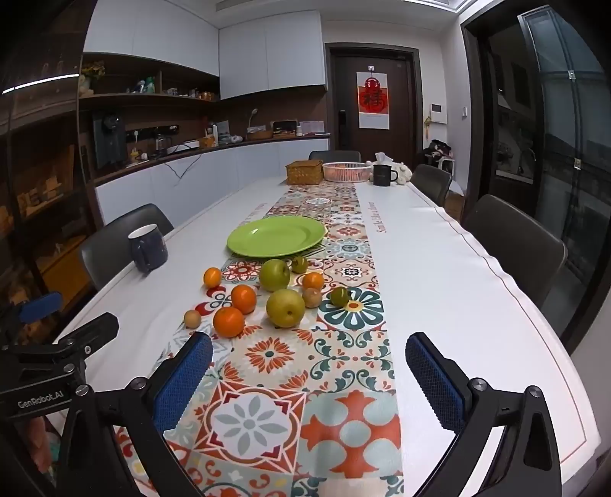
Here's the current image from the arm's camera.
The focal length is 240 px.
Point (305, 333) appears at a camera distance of 28.8 centimetres.
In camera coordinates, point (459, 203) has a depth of 179.5 centimetres.
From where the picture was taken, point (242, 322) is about 28.4 centimetres away.
